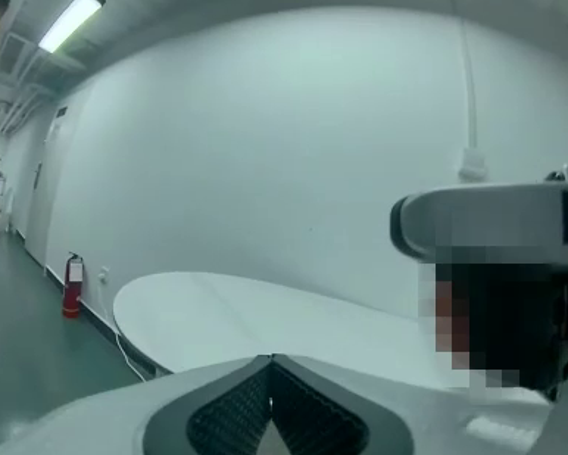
<question>I need the actual distance from the spot at (292, 96) to the spot at (193, 202), not the on-screen one. Roughly is fine.</question>
<answer>Approximately 66 cm</answer>
<question>Checking: how far is the spot at (193, 202) from my camera right now? Roughly is fine.</question>
<answer>Approximately 101 cm</answer>
<question>Work out how far the spot at (178, 249) is from the spot at (274, 149). Roughly is fine.</question>
<answer>Approximately 64 cm</answer>
<question>How long would a straight line from the spot at (99, 287) to the spot at (327, 58) be? Roughly is fine.</question>
<answer>Approximately 189 cm</answer>
<question>how far away is the spot at (115, 189) from the camera in this shot
Roughly is fine.</question>
<answer>Approximately 125 cm</answer>
